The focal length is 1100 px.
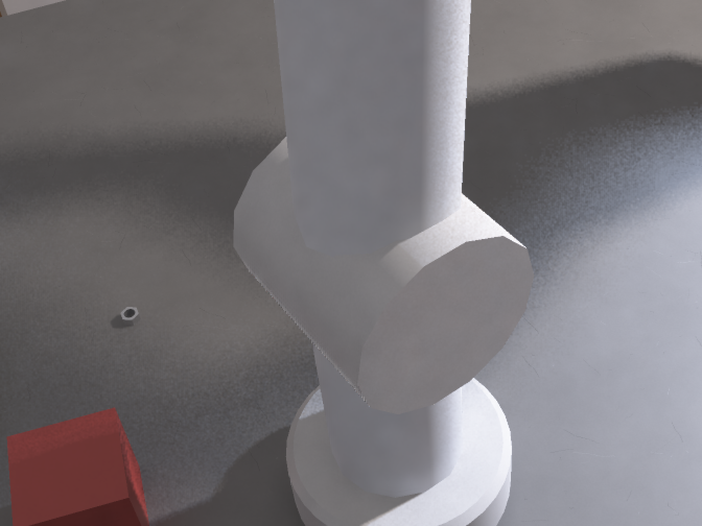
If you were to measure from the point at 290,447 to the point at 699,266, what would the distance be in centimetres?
26.2

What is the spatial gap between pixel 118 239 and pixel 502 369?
10.06 inches

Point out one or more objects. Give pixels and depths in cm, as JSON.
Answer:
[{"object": "nut", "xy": [131, 312], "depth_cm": 63.8}]

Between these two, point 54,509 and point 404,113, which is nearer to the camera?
point 404,113

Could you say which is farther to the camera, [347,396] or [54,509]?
[54,509]

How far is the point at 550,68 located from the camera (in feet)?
2.502

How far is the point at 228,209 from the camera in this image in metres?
0.694

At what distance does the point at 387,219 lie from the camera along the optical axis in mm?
376

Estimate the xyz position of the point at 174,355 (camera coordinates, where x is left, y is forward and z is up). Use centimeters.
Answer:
(9.9, 61.6, -5.2)

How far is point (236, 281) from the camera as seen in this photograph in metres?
0.651

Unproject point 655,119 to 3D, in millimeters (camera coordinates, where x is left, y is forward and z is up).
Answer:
(-198, 716, 93)

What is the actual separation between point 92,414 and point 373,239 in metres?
0.212

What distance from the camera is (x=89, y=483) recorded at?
1.641 feet

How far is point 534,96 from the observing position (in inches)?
29.27

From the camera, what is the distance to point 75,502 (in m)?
0.494

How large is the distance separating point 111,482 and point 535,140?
360mm

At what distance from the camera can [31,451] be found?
0.515 meters
